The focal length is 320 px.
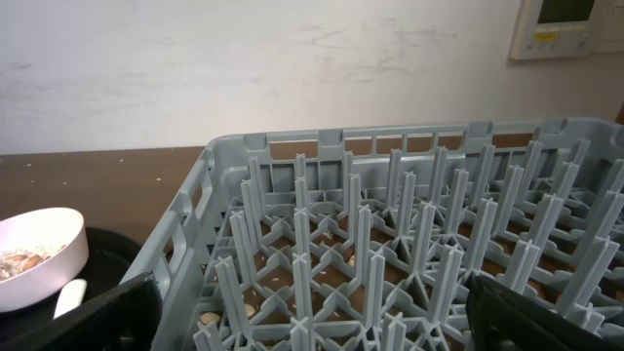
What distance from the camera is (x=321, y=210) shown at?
413 millimetres

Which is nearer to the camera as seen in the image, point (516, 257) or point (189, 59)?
point (516, 257)

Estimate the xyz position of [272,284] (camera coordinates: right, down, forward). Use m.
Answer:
(-0.037, 0.108, 0.314)

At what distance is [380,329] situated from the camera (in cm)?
25.3

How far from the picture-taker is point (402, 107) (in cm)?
60.6

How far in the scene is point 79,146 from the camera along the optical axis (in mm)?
649

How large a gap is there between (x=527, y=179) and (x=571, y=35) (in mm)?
316

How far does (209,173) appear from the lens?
1.172ft

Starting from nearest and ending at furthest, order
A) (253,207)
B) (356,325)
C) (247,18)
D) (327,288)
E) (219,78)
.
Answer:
(356,325), (327,288), (253,207), (247,18), (219,78)

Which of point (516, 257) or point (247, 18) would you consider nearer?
point (516, 257)

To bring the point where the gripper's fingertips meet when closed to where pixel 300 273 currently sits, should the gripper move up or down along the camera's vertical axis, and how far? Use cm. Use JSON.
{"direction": "down", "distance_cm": 3.5}

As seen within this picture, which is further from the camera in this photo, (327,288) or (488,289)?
(327,288)

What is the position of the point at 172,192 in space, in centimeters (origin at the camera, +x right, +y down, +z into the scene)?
(-21.2, 2.7, 48.7)

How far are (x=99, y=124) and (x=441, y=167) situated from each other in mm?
632

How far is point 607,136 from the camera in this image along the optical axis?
0.382 metres

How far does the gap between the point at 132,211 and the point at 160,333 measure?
282 mm

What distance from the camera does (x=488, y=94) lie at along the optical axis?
0.591 meters

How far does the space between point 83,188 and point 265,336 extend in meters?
0.437

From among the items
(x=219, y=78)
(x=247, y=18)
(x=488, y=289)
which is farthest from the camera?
(x=219, y=78)

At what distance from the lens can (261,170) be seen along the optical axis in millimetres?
425

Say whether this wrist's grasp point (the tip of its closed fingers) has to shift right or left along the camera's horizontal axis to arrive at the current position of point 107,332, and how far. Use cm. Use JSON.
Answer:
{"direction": "left", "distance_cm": 4.6}

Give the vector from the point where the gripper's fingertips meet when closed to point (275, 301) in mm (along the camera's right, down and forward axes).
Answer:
(-30, 76, 183)

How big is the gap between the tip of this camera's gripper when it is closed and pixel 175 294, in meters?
0.189

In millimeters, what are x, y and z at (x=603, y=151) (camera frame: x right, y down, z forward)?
(363, -29, 388)

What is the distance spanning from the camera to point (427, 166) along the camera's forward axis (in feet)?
1.387

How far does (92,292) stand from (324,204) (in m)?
0.269

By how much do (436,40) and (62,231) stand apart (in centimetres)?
61.4
